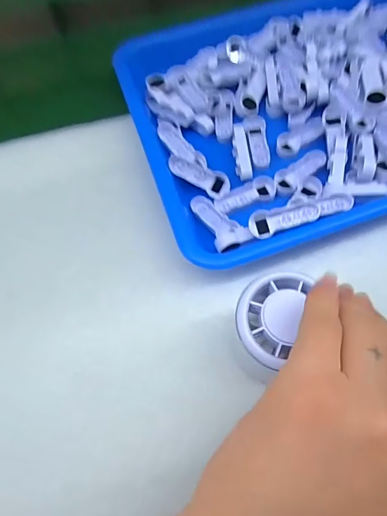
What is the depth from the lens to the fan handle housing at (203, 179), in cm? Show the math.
Edges: (168, 167), (229, 190)
True span across the line of sight ≈ 5.1 cm
Apparent span = √((229 - 168)² + (190 - 167)²) = 65 px
Focal length ≈ 400 px
Distance from the camera = focal length · true span / apparent span = 400 · 5.1 / 65 = 31.4 cm
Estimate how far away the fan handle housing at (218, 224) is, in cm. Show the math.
Edges: (198, 195), (231, 249)
True span across the line of sight ≈ 4.8 cm
Apparent span = √((231 - 198)² + (249 - 195)²) = 63 px
Distance from the camera = focal length · true span / apparent span = 400 · 4.8 / 63 = 30.5 cm
